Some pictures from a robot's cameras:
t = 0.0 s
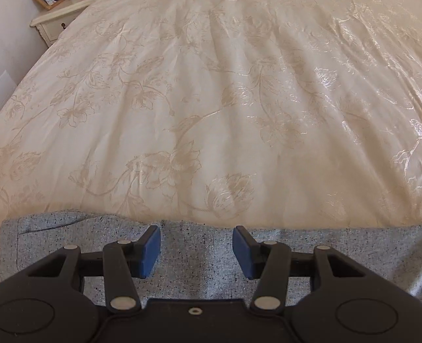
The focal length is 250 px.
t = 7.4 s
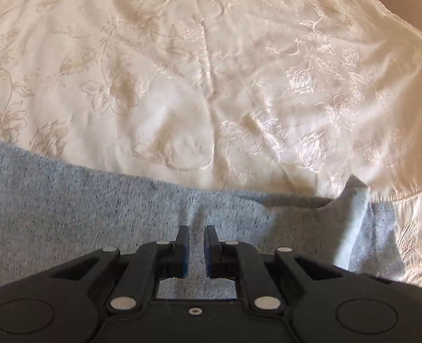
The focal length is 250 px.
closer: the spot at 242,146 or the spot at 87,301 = the spot at 87,301
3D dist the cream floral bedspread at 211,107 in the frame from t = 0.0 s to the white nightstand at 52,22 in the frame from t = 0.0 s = 1382 mm
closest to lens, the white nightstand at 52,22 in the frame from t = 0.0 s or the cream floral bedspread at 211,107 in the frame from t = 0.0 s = the cream floral bedspread
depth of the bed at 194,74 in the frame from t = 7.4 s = 326 mm
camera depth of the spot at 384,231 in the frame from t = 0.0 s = 256 mm
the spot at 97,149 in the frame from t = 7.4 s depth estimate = 262 mm
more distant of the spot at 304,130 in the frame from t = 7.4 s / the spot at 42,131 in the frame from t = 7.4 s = the spot at 304,130 in the frame from t = 7.4 s
